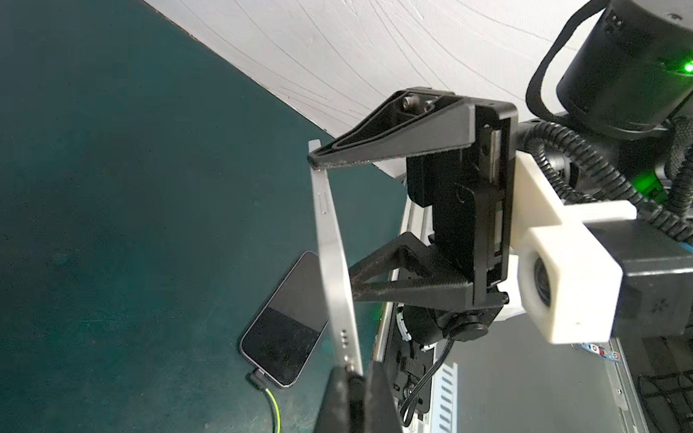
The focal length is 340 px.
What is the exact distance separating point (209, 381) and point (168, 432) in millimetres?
46

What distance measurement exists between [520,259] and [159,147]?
428 mm

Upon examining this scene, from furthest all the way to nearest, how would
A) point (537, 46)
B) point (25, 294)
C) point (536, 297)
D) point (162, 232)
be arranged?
1. point (537, 46)
2. point (162, 232)
3. point (25, 294)
4. point (536, 297)

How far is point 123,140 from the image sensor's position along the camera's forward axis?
0.409m

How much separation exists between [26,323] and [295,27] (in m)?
0.503

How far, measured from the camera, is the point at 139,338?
0.323 metres

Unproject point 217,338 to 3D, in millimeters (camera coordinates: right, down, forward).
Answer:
(-130, 114, 356)

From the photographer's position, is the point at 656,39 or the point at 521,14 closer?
the point at 656,39

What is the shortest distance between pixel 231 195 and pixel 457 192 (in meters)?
0.327

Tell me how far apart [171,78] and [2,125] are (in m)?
0.200

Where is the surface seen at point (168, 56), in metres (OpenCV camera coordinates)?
(-0.270, -0.229, 0.511)

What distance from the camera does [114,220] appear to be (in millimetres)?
361

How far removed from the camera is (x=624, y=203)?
14.1 centimetres

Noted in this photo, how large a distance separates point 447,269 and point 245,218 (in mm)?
296

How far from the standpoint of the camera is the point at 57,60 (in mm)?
417

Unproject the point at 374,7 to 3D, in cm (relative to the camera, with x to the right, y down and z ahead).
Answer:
(4.3, -30.3, 51.1)

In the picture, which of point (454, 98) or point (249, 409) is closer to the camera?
point (454, 98)

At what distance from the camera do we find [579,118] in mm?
212

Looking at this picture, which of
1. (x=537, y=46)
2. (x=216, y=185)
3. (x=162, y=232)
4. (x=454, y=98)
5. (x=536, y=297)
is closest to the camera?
(x=536, y=297)

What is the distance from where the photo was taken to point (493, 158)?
0.182 metres

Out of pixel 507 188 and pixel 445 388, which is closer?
pixel 507 188

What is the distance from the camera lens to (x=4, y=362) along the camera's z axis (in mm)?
272

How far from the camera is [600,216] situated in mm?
139
